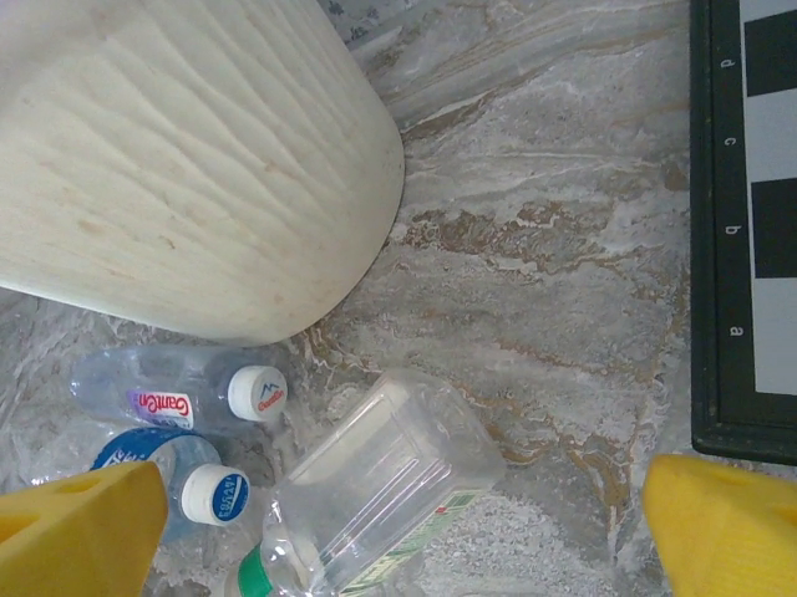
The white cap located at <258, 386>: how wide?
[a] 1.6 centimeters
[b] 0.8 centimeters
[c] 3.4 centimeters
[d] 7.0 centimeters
[c]

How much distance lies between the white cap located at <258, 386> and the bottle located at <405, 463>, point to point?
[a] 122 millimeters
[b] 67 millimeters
[a]

